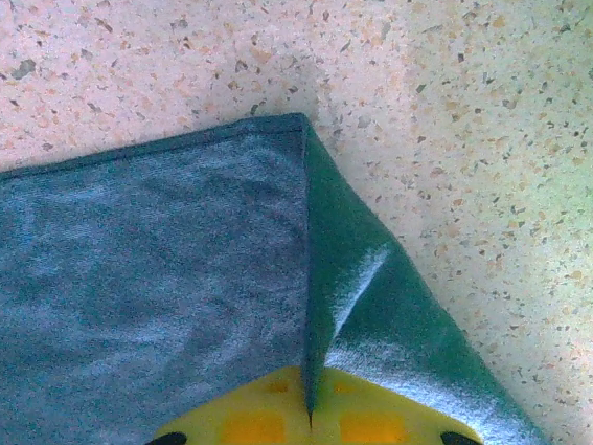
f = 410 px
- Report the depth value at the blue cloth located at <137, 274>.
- about 13.6 cm
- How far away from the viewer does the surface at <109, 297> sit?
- about 13.7 cm
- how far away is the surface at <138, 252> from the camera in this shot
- about 13.4 cm
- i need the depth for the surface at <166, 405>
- about 15.0 cm
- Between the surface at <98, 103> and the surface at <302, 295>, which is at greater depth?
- the surface at <302, 295>
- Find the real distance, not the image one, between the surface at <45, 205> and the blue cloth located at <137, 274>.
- about 3.5 cm
